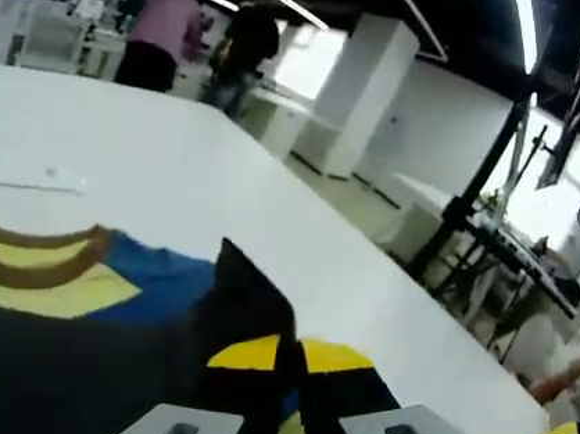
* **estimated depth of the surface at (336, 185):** 4.083 metres
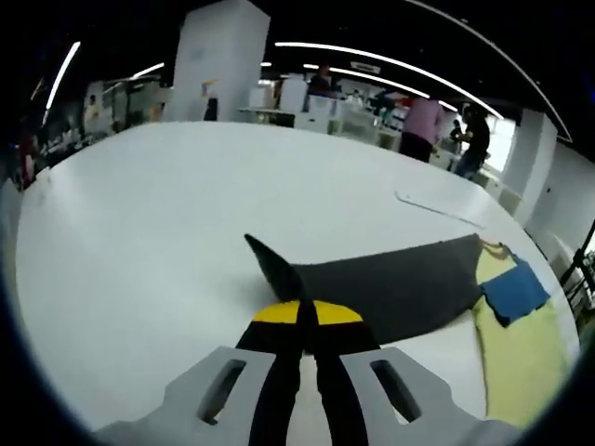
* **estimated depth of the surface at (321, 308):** 0.101 metres
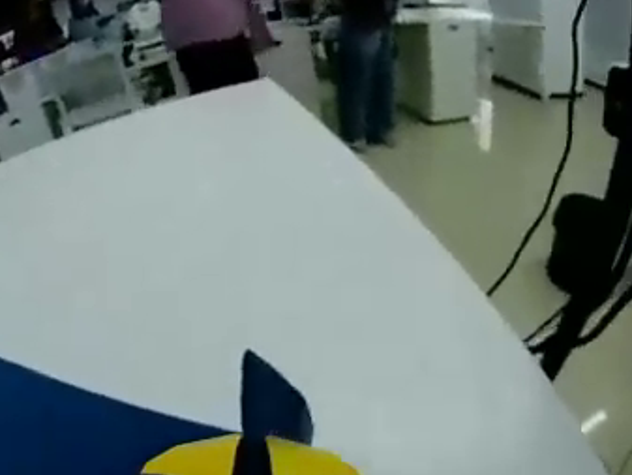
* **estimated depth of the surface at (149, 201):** 0.447 metres
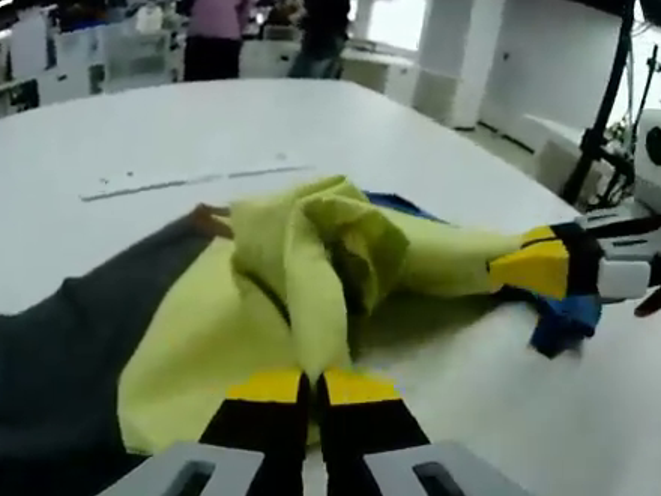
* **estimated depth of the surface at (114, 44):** 1.337 metres
